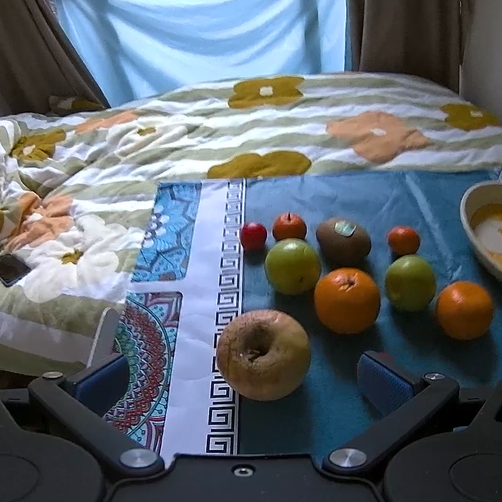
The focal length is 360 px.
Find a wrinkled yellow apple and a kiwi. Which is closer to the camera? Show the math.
Wrinkled yellow apple: pixel (263, 355), depth ≈ 26.3 cm
Kiwi: pixel (344, 241), depth ≈ 35.5 cm
Depths: 26.3 < 35.5
Closer to the camera: wrinkled yellow apple
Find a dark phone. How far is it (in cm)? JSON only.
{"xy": [9, 269], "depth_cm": 74.4}
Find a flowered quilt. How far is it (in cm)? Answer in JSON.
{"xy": [155, 145], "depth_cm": 101.5}
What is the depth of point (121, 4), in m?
1.194
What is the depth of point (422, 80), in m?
1.194
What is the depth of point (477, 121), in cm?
89.1
